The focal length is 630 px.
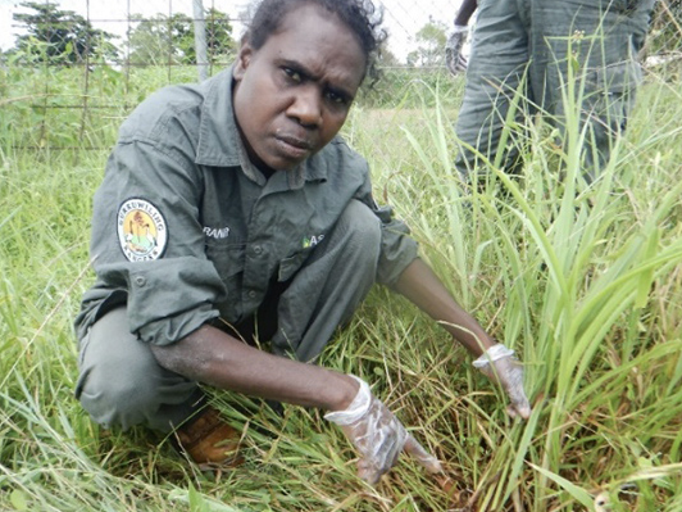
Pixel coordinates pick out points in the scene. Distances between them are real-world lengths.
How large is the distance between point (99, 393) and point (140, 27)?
3118mm

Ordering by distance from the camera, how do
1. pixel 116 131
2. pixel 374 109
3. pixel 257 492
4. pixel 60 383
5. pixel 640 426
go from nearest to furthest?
pixel 640 426 < pixel 257 492 < pixel 60 383 < pixel 374 109 < pixel 116 131

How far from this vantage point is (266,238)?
1493 millimetres

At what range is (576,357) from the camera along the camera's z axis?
101 cm

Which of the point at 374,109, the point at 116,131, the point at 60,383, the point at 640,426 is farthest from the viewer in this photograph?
the point at 116,131

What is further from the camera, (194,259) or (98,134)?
(98,134)

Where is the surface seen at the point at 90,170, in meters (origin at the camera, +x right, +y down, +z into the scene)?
(-1.13, -0.39, 2.89)

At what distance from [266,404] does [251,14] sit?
948 mm

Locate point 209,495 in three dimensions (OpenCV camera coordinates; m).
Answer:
(-0.27, 0.49, 1.29)

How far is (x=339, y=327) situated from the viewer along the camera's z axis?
1.63 metres

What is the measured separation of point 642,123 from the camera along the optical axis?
1604mm

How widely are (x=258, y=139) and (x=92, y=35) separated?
2989 mm

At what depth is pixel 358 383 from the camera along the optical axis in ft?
4.10

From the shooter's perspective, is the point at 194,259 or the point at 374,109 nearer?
the point at 194,259

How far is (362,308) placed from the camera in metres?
1.70

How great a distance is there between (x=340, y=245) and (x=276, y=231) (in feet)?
0.57

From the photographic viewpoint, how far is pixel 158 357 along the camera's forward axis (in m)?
1.25

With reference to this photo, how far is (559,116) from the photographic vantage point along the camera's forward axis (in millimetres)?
1907

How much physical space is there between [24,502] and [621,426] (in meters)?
1.03

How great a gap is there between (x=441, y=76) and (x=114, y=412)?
3011mm

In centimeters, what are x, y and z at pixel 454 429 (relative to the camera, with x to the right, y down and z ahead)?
(25, 39, 140)

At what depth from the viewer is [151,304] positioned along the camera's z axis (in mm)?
1187

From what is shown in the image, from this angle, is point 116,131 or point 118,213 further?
point 116,131
